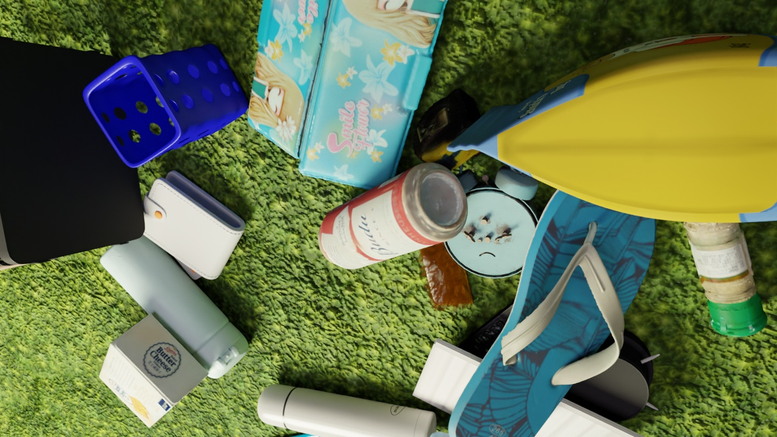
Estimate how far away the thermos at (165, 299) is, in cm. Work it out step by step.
Edge pixels: (118, 245), (234, 366)
Real size across the line of sight ≈ 20.8 cm
Apparent size = √((234 - 118)² + (366 - 245)²) = 168 px
Focal length ≈ 560 px
Distance = focal length × real size / apparent size = 560 × 20.8 / 168 = 69.3 cm
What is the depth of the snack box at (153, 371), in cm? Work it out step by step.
Edge pixels: (116, 338), (177, 402)
Real size across the line of sight ≈ 11.5 cm
Apparent size = √((177 - 116)² + (402 - 338)²) = 88 px
Distance = focal length × real size / apparent size = 560 × 11.5 / 88 = 73.2 cm
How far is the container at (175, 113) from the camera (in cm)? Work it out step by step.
Edge pixels: (99, 127), (230, 67)
Real size across the line of sight ≈ 14.0 cm
Apparent size = √((230 - 99)² + (127 - 67)²) = 144 px
Distance = focal length × real size / apparent size = 560 × 14.0 / 144 = 54.4 cm
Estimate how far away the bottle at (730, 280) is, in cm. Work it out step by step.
Edge pixels: (712, 222), (743, 336)
Real size across the line of sight ≈ 9.8 cm
Apparent size = √((743 - 712)² + (336 - 222)²) = 118 px
Distance = focal length × real size / apparent size = 560 × 9.8 / 118 = 46.5 cm
